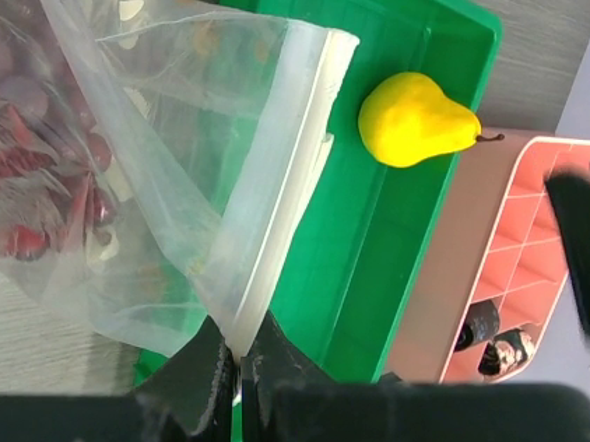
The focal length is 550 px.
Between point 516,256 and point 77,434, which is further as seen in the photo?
point 516,256

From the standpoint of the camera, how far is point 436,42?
18.83 inches

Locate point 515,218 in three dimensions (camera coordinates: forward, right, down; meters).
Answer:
(0.621, 0.241, -0.002)

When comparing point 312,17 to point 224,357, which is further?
point 312,17

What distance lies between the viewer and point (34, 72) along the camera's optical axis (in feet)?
0.853

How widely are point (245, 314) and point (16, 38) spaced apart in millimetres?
212

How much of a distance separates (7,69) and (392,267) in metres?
0.360

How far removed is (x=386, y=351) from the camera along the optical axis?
0.522 m

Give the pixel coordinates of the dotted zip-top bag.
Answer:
(157, 161)

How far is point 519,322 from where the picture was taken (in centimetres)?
73.0

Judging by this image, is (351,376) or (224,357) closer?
(224,357)

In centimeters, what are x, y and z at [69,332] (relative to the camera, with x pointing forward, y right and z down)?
(35.7, -15.2, 7.5)

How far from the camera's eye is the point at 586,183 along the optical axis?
0.266 meters

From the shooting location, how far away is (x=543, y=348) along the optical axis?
800 mm

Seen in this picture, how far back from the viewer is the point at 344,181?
483 millimetres

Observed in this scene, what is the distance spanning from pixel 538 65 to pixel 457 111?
278 mm

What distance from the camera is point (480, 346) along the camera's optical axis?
668 millimetres

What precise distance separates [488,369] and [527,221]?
0.196m
